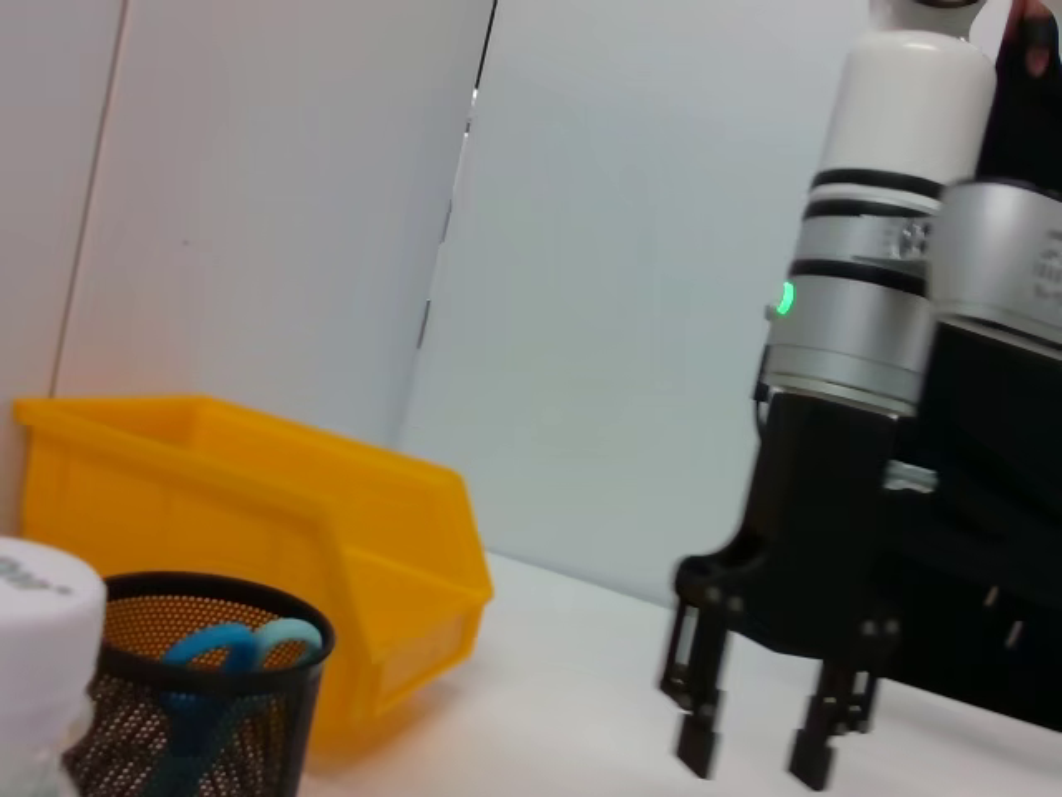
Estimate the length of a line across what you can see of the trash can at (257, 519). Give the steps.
Actual size ≈ 23.3 cm
Edge pixels: (108, 397), (443, 671)
Apparent size = sqrt((443 - 108)^2 + (671 - 397)^2) = 433 px
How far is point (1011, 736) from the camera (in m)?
0.705
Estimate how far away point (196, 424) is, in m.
0.610
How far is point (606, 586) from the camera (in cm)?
85.8
